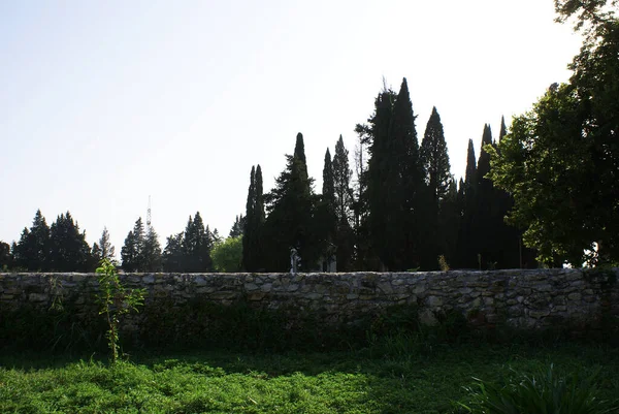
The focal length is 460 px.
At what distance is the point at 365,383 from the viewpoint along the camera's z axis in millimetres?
5277

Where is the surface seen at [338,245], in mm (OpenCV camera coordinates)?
(2432, 3158, 38125)

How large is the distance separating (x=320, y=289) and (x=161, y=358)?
2.72 meters

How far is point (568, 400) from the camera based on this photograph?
11.6 ft

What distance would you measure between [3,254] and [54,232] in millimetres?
6717

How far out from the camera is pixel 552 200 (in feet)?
43.6

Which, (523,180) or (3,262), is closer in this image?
(523,180)

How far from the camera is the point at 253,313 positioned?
24.9 ft

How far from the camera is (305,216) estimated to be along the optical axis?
35406mm

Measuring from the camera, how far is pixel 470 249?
3262 centimetres

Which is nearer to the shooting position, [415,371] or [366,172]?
[415,371]

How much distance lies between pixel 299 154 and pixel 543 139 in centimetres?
2598

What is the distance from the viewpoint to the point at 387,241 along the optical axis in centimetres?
2952

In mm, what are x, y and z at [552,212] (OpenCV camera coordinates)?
(7026, 149, 13328)

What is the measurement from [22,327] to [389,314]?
19.3 ft

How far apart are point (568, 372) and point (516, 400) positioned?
76.9 inches

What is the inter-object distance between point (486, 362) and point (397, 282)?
2.00 m

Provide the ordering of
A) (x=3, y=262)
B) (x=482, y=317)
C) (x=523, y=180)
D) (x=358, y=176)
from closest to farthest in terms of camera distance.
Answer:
1. (x=482, y=317)
2. (x=523, y=180)
3. (x=358, y=176)
4. (x=3, y=262)

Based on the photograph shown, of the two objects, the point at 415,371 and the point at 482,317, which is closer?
the point at 415,371

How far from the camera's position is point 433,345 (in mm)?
6836

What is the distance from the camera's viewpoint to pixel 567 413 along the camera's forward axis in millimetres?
3434

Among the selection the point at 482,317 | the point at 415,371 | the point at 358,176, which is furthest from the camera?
the point at 358,176

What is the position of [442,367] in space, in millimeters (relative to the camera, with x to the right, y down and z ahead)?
(1701, 2052, 5914)
